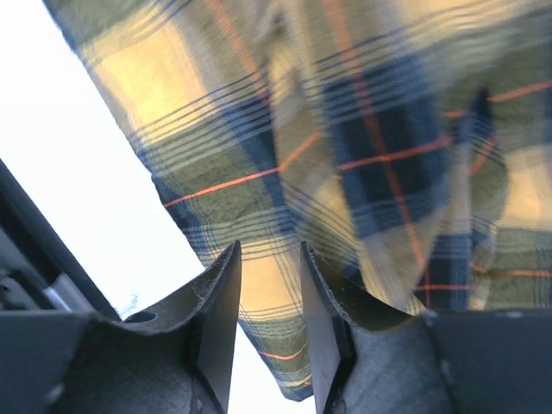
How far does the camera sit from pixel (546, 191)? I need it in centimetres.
19.8 centimetres

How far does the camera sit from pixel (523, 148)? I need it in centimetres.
19.3 centimetres

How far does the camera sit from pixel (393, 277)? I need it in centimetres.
17.4 centimetres

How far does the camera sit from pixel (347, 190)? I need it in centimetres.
16.0 centimetres

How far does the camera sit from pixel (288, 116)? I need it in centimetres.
16.1 centimetres

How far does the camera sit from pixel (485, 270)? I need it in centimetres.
22.5 centimetres

